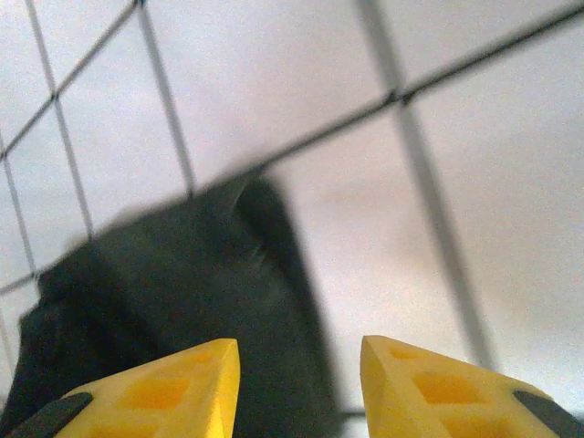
[INFO] pixel (312, 407) range from camera: 14.0 centimetres
[INFO] spatial distance pixel (62, 167) to pixel (312, 407): 21.4 centimetres
[INFO] sensor-to-pixel (223, 296) distance: 16.1 centimetres
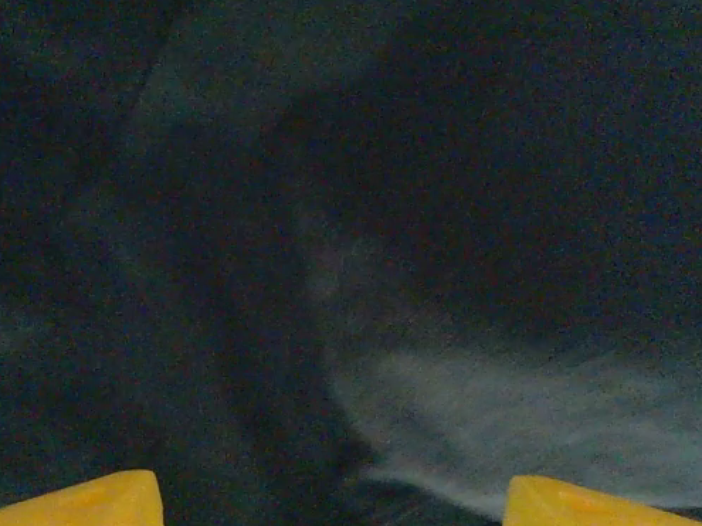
[INFO] pixel (101, 505) range from camera: 7.4 centimetres
[INFO] spatial distance pixel (670, 521) to pixel (91, 471): 12.8 centimetres
[INFO] sensor-to-pixel (91, 471) distance: 13.8 centimetres
